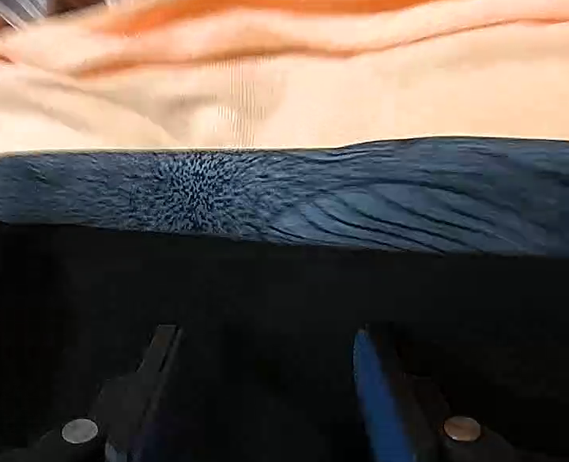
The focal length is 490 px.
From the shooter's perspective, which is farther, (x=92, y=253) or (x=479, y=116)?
(x=92, y=253)

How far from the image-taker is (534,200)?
116mm

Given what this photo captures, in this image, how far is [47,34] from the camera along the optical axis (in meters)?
0.18

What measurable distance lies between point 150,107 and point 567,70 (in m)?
0.14

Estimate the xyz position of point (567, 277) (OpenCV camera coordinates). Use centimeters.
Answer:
(7.4, 1.3, 11.2)

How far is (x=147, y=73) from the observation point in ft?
0.56

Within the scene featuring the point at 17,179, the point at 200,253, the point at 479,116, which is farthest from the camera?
the point at 17,179

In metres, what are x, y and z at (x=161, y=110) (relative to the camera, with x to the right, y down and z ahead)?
(-0.045, -0.045, 0.173)

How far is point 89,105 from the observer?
18.5 cm

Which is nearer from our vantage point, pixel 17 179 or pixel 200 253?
pixel 200 253

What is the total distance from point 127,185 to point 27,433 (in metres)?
0.11

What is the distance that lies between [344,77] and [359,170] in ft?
0.10

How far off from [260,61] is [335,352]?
9.6 centimetres

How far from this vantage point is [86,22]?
172 mm

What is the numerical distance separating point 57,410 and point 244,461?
3.12 inches

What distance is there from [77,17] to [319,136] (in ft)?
0.38

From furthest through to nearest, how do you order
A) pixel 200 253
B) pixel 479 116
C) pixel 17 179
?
pixel 17 179, pixel 200 253, pixel 479 116

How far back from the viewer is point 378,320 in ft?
0.43

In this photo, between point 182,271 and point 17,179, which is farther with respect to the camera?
point 17,179

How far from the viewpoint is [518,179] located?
119mm

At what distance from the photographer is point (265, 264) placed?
0.15 metres

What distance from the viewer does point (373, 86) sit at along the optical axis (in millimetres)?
141

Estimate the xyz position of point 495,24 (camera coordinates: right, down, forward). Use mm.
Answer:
(62, -60, 124)
